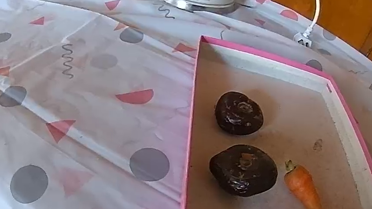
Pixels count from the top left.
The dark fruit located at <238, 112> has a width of 1.8 in.
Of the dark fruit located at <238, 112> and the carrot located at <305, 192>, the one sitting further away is the dark fruit.
